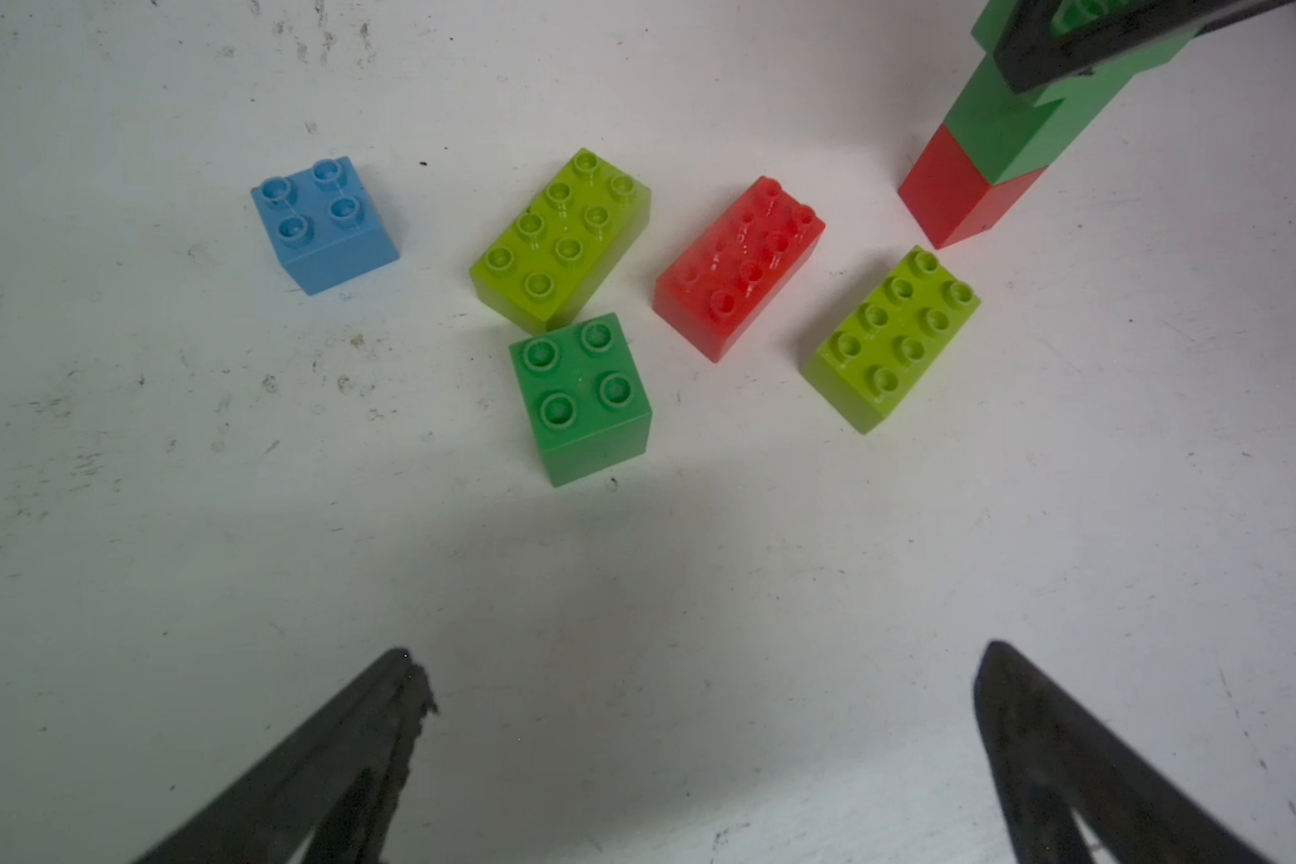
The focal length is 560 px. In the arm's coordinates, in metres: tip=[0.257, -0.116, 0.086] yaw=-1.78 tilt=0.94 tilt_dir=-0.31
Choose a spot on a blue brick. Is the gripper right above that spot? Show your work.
Blue brick: at (323, 226)
Going straight down, the gripper lands at: (668, 666)
Offset right in the picture ≈ -0.118 m
Offset up in the picture ≈ 0.120 m
Picture right, in the arm's axes = (cos(yaw), sin(yaw)) = (cos(-1.78), sin(-1.78)) = (-0.208, -0.978)
Picture up, in the arm's axes = (-sin(yaw), cos(yaw)) = (0.978, -0.208)
Move = offset right · picture right + offset up · picture up = -0.118 · (-0.208, -0.978) + 0.120 · (0.978, -0.208) = (0.142, 0.090) m
New position = tip + move = (0.257, -0.116) + (0.142, 0.090) = (0.399, -0.026) m
Distance to move = √(0.142² + 0.090²) = 0.168 m
Lined up (within 0.02 m)? 0.168 ≥ 0.02, so no
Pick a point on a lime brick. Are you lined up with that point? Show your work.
Lime brick: at (557, 239)
Going straight down, the gripper lands at: (668, 666)
Offset right in the picture ≈ -0.044 m
Offset up in the picture ≈ 0.124 m
Picture right, in the arm's axes = (cos(yaw), sin(yaw)) = (cos(-1.78), sin(-1.78)) = (-0.208, -0.978)
Picture up, in the arm's axes = (-sin(yaw), cos(yaw)) = (0.978, -0.208)
Move = offset right · picture right + offset up · picture up = -0.044 · (-0.208, -0.978) + 0.124 · (0.978, -0.208) = (0.130, 0.017) m
New position = tip + move = (0.257, -0.116) + (0.130, 0.017) = (0.387, -0.099) m
Distance to move = √(0.130² + 0.017²) = 0.131 m
Lined up (within 0.02 m)? 0.131 ≥ 0.02, so no
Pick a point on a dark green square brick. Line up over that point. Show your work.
Dark green square brick: at (581, 392)
Going straight down, the gripper lands at: (668, 666)
Offset right in the picture ≈ -0.029 m
Offset up in the picture ≈ 0.062 m
Picture right, in the arm's axes = (cos(yaw), sin(yaw)) = (cos(-1.78), sin(-1.78)) = (-0.208, -0.978)
Picture up, in the arm's axes = (-sin(yaw), cos(yaw)) = (0.978, -0.208)
Move = offset right · picture right + offset up · picture up = -0.029 · (-0.208, -0.978) + 0.062 · (0.978, -0.208) = (0.067, 0.015) m
New position = tip + move = (0.257, -0.116) + (0.067, 0.015) = (0.324, -0.101) m
Distance to move = √(0.067² + 0.015²) = 0.069 m
Already lined up (within 0.02 m)? 0.069 ≥ 0.02, so no
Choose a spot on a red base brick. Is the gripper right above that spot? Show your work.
Red base brick: at (948, 190)
Going straight down, the gripper lands at: (668, 666)
Offset right in the picture ≈ 0.106 m
Offset up in the picture ≈ 0.157 m
Picture right, in the arm's axes = (cos(yaw), sin(yaw)) = (cos(-1.78), sin(-1.78)) = (-0.208, -0.978)
Picture up, in the arm's axes = (-sin(yaw), cos(yaw)) = (0.978, -0.208)
Move = offset right · picture right + offset up · picture up = 0.106 · (-0.208, -0.978) + 0.157 · (0.978, -0.208) = (0.131, -0.136) m
New position = tip + move = (0.257, -0.116) + (0.131, -0.136) = (0.388, -0.252) m
Distance to move = √(0.131² + (-0.136)²) = 0.189 m
Lined up (within 0.02 m)? 0.189 ≥ 0.02, so no
